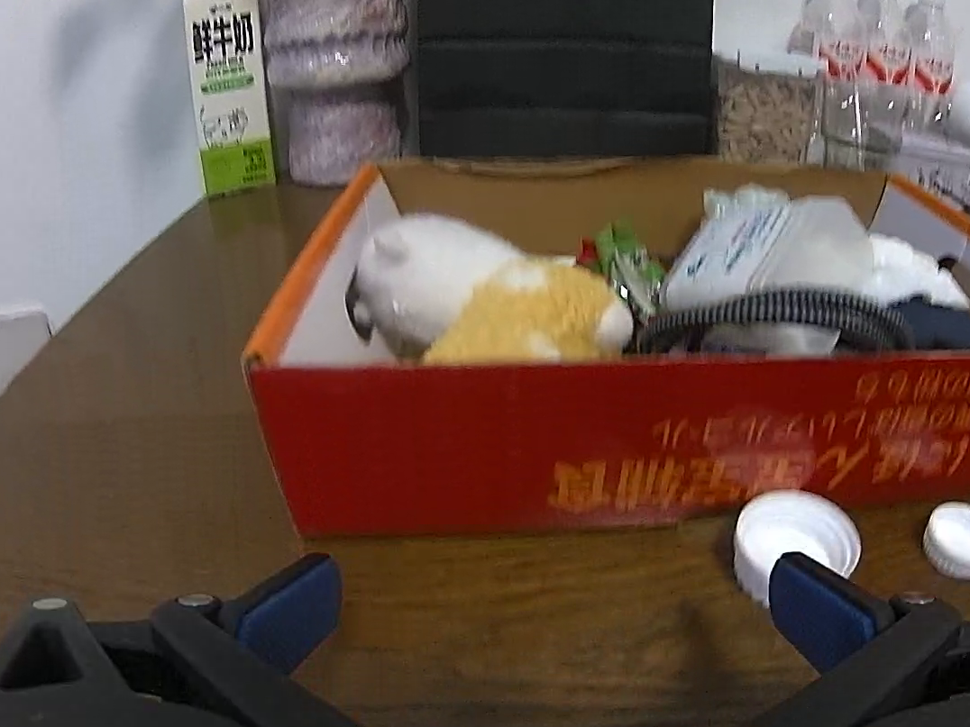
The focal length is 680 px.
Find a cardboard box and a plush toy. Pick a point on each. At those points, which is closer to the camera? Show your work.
Cardboard box: pixel (379, 445), depth ≈ 19.4 cm
Plush toy: pixel (428, 275), depth ≈ 25.9 cm
Depths: 19.4 < 25.9
Answer: cardboard box
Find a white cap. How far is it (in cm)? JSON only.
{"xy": [779, 522], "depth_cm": 20.6}
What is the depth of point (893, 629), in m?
0.09
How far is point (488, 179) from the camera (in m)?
0.38
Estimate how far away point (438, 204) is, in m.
0.38
